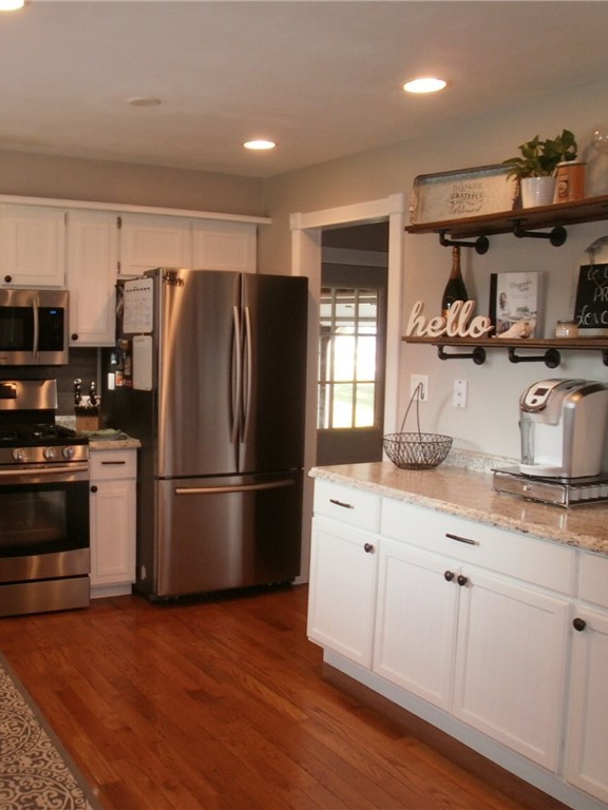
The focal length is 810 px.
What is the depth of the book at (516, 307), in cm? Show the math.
Edges: (528, 271), (528, 336)
True size ≈ 26.0 cm
Size in pixels = 336 - 271 = 65 px
Distance = focal length · true size / size in pixels = 810 · 26.0 / 65 = 324.0 cm
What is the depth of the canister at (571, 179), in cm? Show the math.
Edges: (569, 162), (569, 202)
True size ≈ 14.8 cm
Size in pixels = 202 - 162 = 40 px
Distance = focal length · true size / size in pixels = 810 · 14.8 / 40 = 299.7 cm
